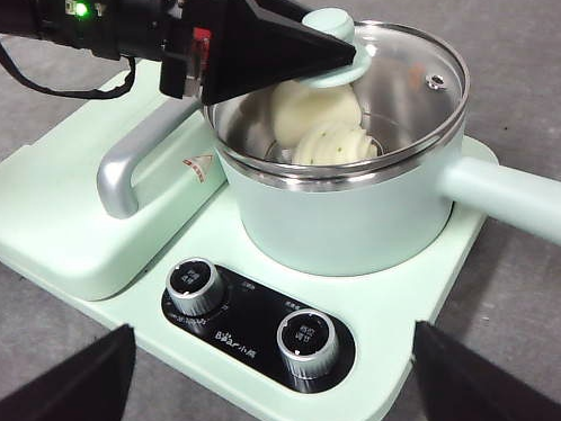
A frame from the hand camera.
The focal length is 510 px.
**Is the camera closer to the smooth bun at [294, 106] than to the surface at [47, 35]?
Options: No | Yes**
No

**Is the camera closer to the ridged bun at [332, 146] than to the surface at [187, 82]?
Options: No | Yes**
No

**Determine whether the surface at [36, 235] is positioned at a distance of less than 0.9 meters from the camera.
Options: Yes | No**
Yes

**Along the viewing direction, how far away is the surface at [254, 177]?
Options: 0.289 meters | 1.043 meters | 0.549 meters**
0.289 meters

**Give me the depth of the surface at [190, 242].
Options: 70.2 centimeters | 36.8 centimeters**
36.8 centimeters

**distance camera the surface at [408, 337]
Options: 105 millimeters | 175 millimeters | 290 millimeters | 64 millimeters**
290 millimeters

